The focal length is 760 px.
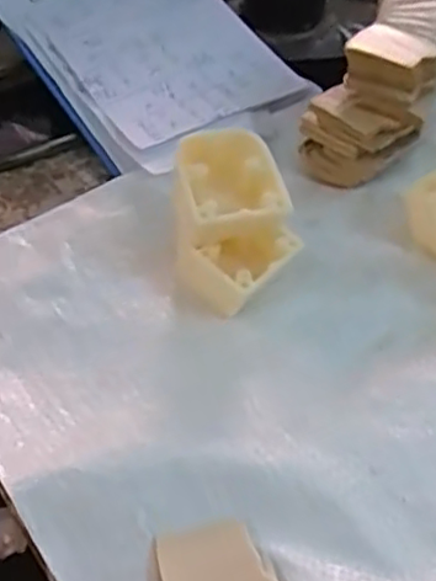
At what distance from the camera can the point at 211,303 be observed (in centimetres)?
39.5

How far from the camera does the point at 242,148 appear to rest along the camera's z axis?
1.271 feet

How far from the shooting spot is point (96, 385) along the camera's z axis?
0.360 m

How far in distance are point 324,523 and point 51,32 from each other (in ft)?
1.238

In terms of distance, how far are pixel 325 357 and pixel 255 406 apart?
0.174 feet

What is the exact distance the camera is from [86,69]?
49.9cm

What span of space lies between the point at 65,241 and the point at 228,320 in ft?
0.332

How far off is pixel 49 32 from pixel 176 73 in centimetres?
9.7

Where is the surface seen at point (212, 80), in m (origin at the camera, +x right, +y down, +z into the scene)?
(-0.004, -0.141, 0.512)

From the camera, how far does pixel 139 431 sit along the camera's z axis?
33.2 cm

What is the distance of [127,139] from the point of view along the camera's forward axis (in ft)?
1.538

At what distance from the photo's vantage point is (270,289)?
0.414 metres

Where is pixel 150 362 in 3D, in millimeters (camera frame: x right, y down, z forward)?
(-33, 35, 371)

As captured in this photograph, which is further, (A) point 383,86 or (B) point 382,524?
(A) point 383,86

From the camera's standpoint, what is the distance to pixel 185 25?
54.0cm

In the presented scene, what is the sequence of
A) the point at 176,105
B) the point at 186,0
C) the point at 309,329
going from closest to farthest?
1. the point at 309,329
2. the point at 176,105
3. the point at 186,0

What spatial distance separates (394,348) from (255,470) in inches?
4.29

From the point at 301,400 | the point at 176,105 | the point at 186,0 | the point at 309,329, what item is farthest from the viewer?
the point at 186,0

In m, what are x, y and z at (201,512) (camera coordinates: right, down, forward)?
(-0.007, 0.092, 0.318)

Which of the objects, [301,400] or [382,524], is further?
[301,400]

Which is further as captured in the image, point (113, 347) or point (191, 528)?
point (113, 347)

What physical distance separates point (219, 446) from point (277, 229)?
126mm

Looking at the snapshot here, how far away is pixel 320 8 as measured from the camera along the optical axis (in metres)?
0.621
